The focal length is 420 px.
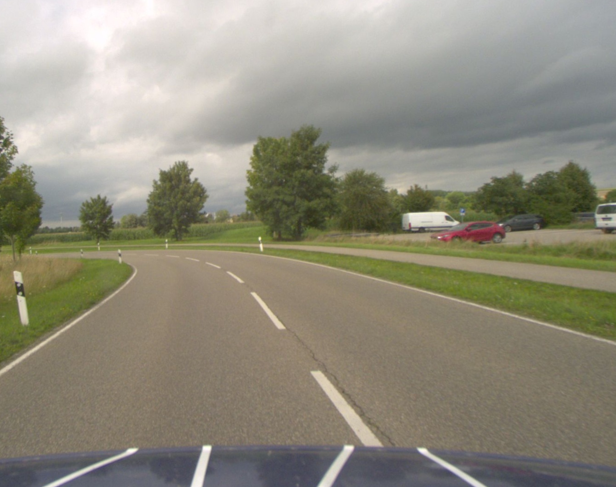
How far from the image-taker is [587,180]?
57341mm

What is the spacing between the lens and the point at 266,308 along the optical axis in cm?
881

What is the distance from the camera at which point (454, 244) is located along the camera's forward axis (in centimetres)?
2693

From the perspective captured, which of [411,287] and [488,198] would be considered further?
[488,198]

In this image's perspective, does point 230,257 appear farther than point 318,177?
No

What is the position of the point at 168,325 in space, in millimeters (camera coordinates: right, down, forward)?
(-2573, 1512, 7350)

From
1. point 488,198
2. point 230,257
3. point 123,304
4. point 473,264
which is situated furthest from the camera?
point 488,198

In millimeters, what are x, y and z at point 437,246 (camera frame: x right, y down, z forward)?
(7120, 126, 27275)

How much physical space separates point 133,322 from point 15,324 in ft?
8.48

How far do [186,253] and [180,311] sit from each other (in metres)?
24.3

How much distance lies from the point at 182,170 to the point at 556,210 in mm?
40622

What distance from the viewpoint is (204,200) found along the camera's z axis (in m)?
55.2

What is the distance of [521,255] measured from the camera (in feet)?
69.6

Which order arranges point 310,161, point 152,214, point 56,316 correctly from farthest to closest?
point 152,214, point 310,161, point 56,316

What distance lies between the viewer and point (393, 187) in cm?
5476

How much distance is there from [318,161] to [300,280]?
3008 centimetres

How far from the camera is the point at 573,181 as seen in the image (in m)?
57.3

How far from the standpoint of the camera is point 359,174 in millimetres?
53234

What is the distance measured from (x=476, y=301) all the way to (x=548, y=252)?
530 inches

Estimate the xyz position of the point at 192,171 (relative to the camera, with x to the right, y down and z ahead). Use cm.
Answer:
(-1610, -999, 5573)

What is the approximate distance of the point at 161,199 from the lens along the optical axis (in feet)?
177

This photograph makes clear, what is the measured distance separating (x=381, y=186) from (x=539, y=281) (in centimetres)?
4101

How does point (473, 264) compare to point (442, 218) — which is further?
point (442, 218)
